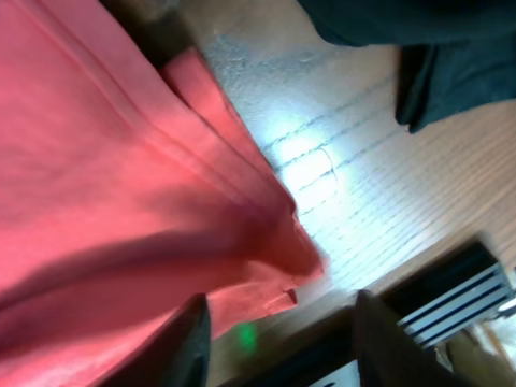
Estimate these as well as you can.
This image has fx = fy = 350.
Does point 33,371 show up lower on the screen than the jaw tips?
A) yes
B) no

A

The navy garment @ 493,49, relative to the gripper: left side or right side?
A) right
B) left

A

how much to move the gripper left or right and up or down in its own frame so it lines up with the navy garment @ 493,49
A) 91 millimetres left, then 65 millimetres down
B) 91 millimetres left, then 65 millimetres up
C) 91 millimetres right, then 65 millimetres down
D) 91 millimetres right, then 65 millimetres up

D

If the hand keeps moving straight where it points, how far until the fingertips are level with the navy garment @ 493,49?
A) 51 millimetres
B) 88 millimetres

B

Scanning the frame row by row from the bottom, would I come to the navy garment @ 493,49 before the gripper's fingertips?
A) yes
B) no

B

